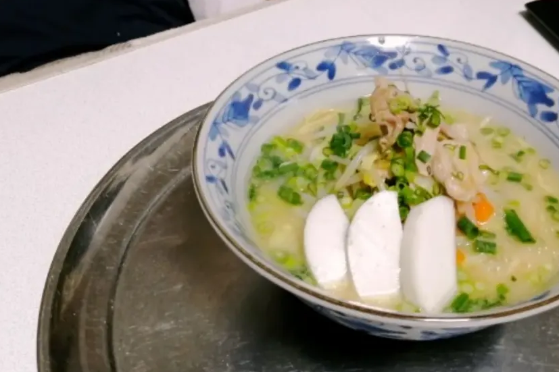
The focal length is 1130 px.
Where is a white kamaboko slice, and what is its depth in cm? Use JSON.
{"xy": [429, 255], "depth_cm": 49.8}
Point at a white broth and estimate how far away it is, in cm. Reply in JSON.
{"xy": [421, 170], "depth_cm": 53.1}
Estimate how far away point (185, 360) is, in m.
0.508
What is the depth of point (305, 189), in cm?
54.9
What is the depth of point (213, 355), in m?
0.510
